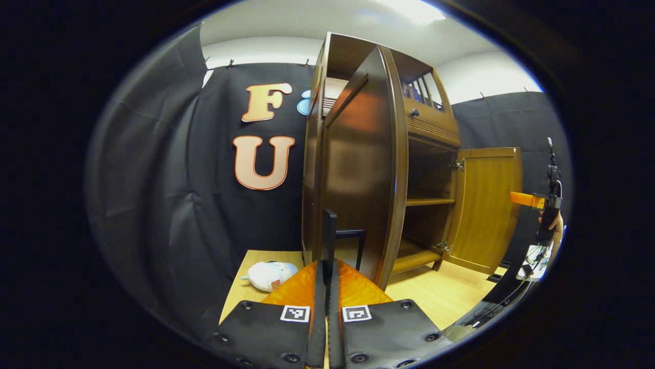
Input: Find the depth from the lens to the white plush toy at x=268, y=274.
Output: 434 millimeters
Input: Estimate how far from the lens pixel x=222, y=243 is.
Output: 762 millimeters
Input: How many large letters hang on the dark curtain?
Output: Two large letters hang on the curtain.
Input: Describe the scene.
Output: A fisheye view shows a gripper with orange parts in front of a brown wooden cabinet with open doors. Dark curtains hang behind it, with the letters F and U on the left, and a white plush toy rests on a light wooden surface below them.
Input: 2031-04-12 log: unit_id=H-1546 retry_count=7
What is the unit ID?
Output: The unit ID is H-1546.
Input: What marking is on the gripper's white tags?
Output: The tags have black-and-white square marker patterns, like fiducial codes.
